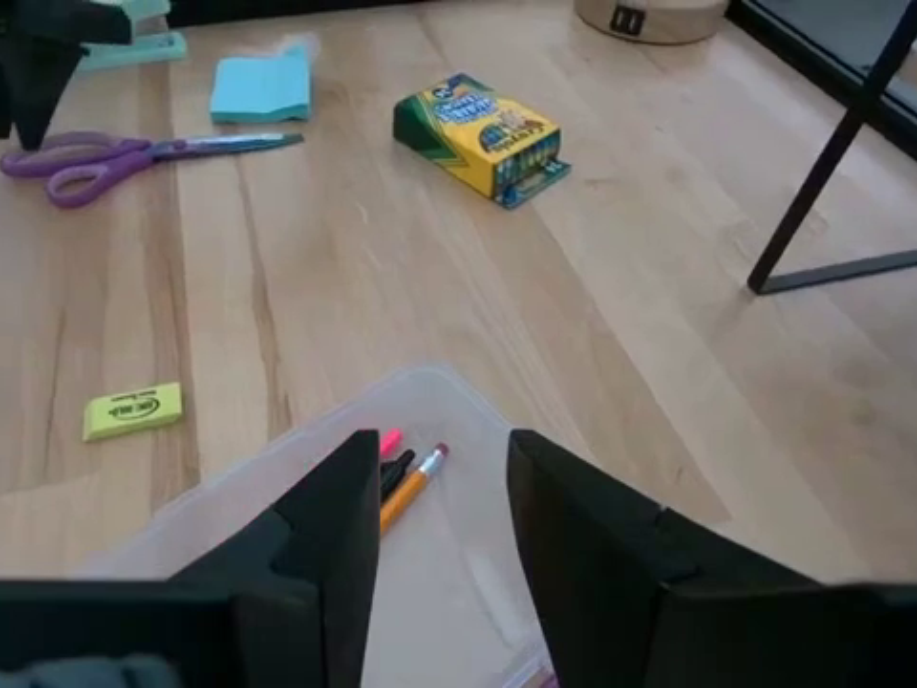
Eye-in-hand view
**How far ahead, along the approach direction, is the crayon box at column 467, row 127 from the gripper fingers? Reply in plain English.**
The along-axis distance from the fingertips to the crayon box works out to 0.355 m.

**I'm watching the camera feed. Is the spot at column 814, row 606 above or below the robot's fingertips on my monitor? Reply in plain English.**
The spot at column 814, row 606 appears below the robot's fingertips in the photo.

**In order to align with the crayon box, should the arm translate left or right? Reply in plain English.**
With the gripper as reference, the crayon box sits to the right.

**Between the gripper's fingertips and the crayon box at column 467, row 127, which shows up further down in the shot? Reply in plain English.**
In the shot, the gripper's fingertips appear further down.

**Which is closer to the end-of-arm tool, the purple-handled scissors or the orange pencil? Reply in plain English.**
Looking at the purple-handled scissors and the orange pencil, the one closer to the robot's fingers is the orange pencil.

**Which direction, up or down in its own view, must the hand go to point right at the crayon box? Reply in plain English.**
In the camera picture, the vertical way to aim at the crayon box is up.

